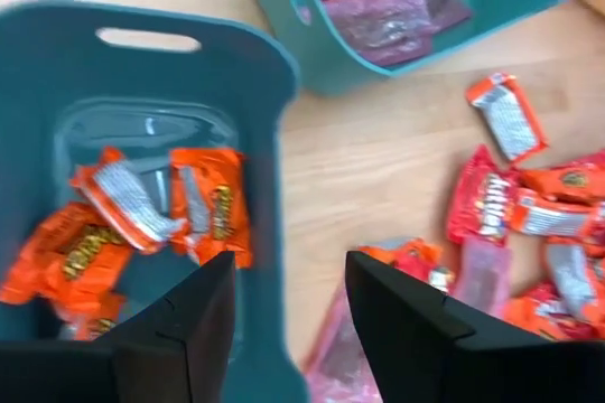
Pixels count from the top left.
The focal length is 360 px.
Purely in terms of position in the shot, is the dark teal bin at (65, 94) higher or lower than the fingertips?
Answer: higher
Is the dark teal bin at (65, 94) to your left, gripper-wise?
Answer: yes
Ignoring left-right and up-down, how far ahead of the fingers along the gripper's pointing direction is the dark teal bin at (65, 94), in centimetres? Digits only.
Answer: 11.9
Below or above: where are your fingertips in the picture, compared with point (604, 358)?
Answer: above
